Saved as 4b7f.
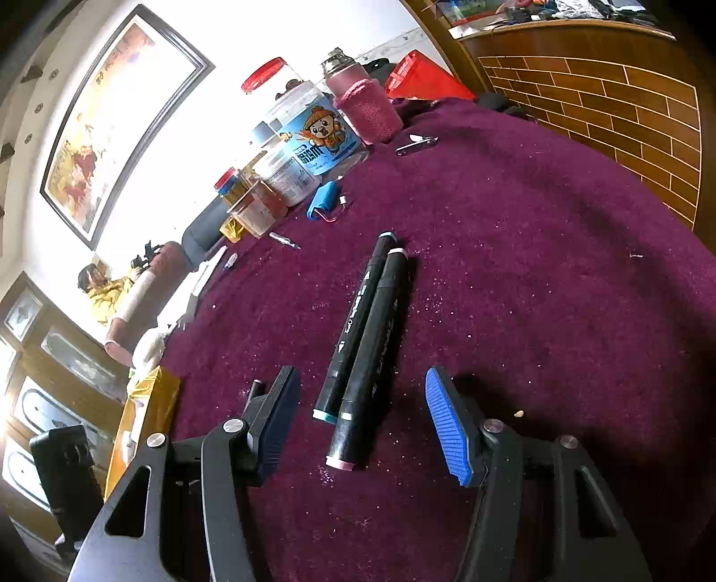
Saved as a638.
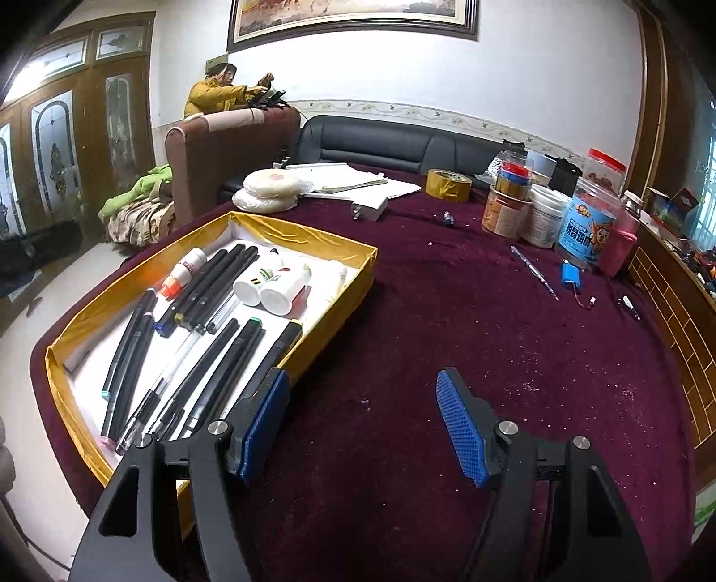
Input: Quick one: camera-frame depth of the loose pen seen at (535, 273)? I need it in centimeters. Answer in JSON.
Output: {"answer_cm": 35.2}
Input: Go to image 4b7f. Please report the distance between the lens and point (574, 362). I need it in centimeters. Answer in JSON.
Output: {"answer_cm": 9.0}
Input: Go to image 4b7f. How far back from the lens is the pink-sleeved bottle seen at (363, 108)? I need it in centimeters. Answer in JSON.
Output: {"answer_cm": 34.3}
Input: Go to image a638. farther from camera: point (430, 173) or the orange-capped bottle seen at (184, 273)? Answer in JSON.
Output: {"answer": "point (430, 173)"}
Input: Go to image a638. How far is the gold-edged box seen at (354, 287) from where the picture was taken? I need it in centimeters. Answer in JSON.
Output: {"answer_cm": 24.6}
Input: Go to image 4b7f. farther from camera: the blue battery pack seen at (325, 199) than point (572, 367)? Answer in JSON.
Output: {"answer": true}
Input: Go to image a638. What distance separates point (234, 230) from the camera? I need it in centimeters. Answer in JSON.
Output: {"answer_cm": 35.2}
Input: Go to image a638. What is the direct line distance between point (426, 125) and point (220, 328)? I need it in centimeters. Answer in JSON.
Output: {"answer_cm": 169.7}
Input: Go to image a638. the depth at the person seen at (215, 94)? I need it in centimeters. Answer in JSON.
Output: {"answer_cm": 113.6}
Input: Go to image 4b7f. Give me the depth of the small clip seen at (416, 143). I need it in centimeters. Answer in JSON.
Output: {"answer_cm": 29.7}
